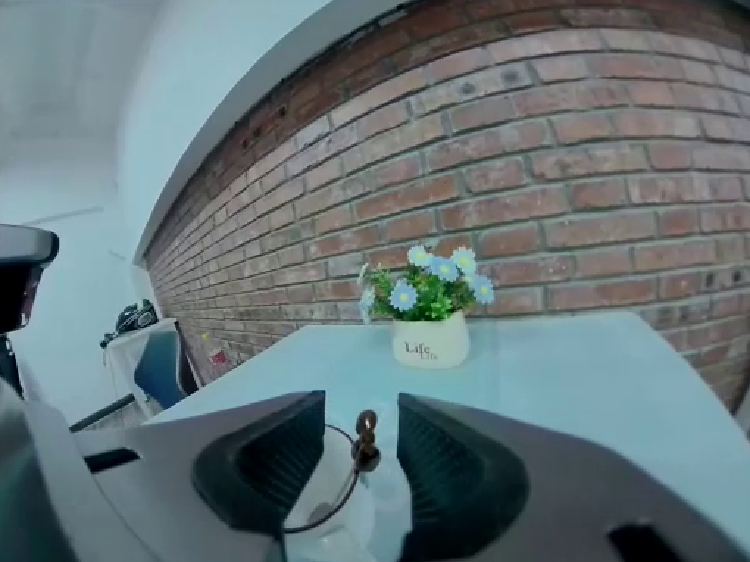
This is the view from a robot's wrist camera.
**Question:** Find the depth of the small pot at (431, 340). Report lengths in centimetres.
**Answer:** 29.8 centimetres

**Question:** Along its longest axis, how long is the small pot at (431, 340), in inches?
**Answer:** 4.5 inches

